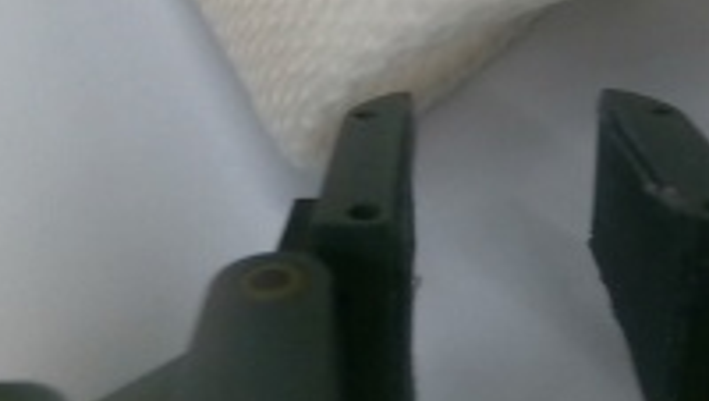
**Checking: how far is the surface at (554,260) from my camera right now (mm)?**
132 mm

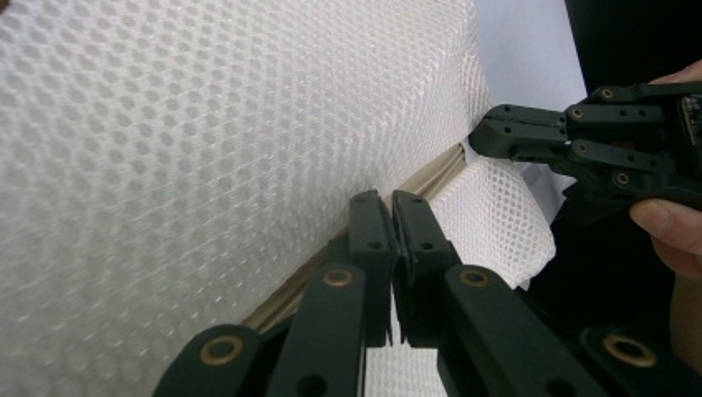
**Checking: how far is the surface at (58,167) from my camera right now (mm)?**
77 mm

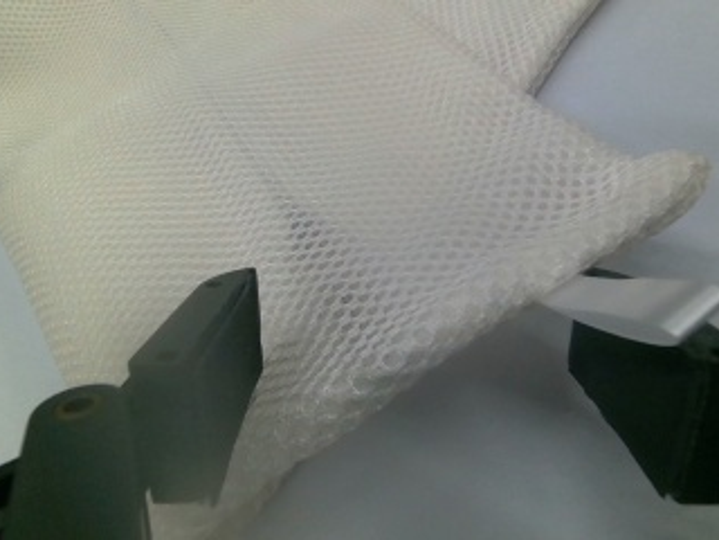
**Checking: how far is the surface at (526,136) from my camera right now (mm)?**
121 mm

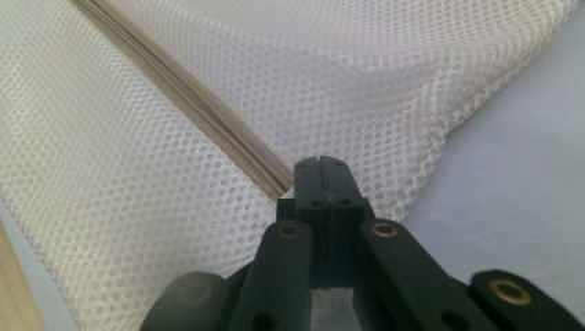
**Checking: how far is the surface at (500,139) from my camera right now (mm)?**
125 mm

